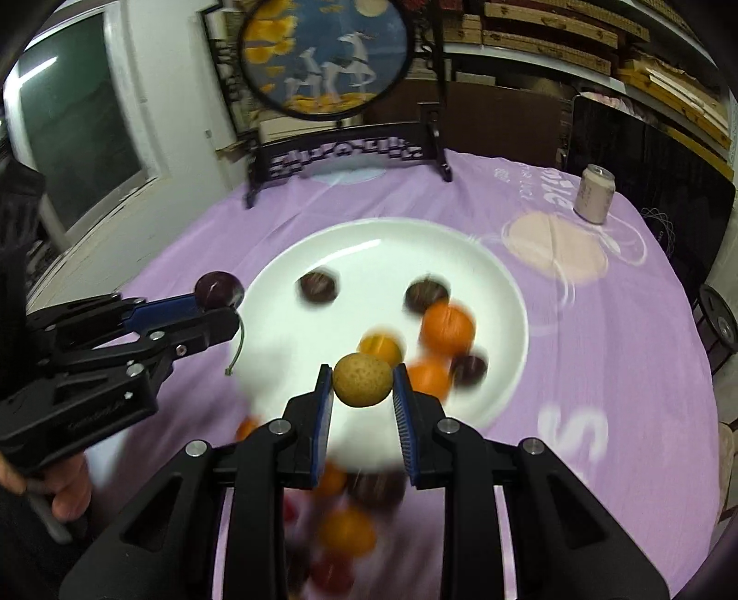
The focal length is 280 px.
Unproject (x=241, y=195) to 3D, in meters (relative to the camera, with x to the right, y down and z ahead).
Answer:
(-0.263, -0.224, 0.530)

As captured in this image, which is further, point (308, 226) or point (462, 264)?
point (308, 226)

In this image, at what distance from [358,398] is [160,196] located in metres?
1.407

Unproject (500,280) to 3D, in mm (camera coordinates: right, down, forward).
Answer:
(126, -19, 244)

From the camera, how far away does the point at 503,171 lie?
48.5 cm

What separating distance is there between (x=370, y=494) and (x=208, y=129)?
1560mm

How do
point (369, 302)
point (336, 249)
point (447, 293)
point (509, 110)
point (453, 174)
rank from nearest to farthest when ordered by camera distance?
point (447, 293) < point (369, 302) < point (336, 249) < point (453, 174) < point (509, 110)

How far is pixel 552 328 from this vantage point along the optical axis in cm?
23.5

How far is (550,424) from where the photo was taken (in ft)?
0.576

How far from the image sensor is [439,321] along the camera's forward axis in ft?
0.694

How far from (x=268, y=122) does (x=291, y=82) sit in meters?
1.033

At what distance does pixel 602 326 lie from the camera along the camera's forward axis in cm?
22.1

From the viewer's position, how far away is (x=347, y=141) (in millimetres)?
477

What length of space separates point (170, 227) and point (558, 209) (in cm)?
147.8

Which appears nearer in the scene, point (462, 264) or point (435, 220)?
point (462, 264)

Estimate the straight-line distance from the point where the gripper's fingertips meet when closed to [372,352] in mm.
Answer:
70

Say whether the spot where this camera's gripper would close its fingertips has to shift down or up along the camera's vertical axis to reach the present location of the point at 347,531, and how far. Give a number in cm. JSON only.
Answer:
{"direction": "down", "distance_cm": 9.8}

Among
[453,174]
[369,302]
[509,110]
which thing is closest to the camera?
[369,302]

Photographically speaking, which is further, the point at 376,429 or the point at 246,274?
the point at 246,274

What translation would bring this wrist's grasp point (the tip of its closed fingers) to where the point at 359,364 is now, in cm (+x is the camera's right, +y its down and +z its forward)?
(-0.3, -1.1, -1.8)

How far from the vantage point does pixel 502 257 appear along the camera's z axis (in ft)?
1.020

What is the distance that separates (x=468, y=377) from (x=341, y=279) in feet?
0.559

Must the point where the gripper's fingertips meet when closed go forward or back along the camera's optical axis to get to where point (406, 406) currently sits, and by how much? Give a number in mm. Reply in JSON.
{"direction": "back", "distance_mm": 40}

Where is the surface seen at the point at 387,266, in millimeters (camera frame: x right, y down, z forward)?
(24, -37, 305)

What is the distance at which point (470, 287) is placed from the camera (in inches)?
10.51

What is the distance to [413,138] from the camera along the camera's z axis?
1.578ft

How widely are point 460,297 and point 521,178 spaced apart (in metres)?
0.379
